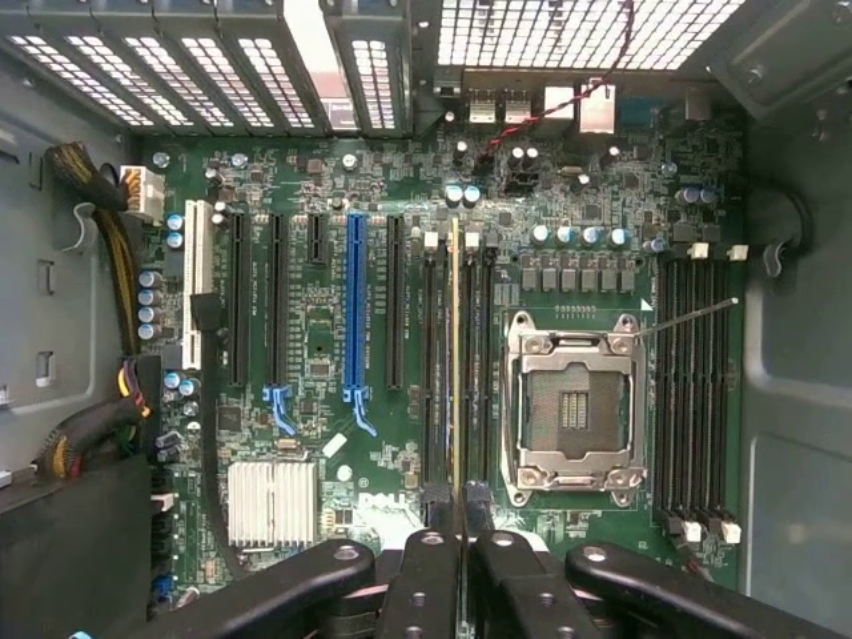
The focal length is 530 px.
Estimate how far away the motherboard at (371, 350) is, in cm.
28.4
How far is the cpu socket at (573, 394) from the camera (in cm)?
27.8
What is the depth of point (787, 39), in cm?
19.2
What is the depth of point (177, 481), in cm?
27.9
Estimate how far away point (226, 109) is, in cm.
24.5
